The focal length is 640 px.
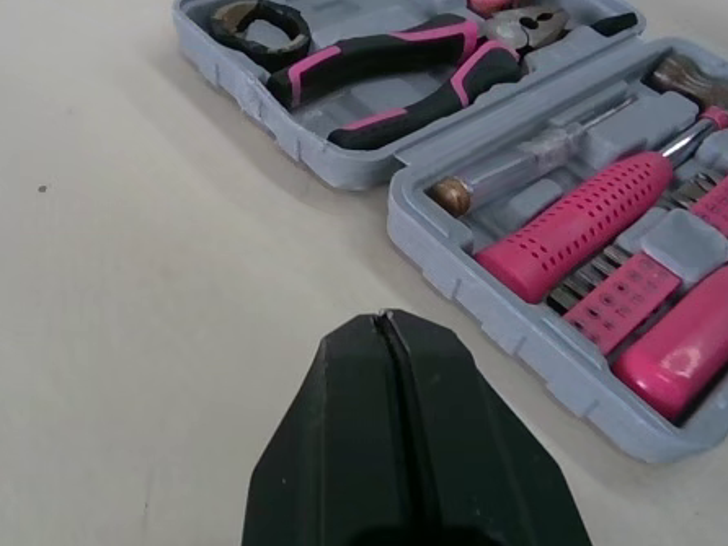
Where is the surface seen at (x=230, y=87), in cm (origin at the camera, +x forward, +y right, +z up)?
(24.2, -5.1, 7.1)

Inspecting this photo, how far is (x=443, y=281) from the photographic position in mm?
199

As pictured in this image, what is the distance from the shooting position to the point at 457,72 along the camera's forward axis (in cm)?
26.0

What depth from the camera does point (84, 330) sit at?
0.585 ft

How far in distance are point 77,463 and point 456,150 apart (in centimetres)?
15.3

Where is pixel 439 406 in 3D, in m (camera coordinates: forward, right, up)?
(0.069, 0.008, -0.015)

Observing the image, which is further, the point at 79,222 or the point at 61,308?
the point at 79,222

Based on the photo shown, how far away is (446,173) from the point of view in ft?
0.716

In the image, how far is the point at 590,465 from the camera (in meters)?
0.179

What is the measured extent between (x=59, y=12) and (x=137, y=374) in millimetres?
192

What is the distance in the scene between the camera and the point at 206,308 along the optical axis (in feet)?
0.622

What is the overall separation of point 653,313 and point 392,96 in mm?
127

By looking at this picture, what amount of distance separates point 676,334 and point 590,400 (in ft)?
0.114

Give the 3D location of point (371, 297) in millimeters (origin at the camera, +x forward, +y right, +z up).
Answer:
(202, 2, -8)

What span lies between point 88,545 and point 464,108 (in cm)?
19.0

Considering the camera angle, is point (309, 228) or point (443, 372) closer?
point (443, 372)

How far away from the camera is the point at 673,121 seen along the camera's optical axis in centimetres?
26.7

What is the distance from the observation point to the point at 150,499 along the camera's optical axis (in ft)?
0.494

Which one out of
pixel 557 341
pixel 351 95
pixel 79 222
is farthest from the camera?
pixel 351 95

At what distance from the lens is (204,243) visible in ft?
0.674

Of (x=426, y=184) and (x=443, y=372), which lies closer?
(x=443, y=372)

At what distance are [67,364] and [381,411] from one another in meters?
0.132

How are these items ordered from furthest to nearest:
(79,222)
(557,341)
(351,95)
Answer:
(351,95)
(79,222)
(557,341)
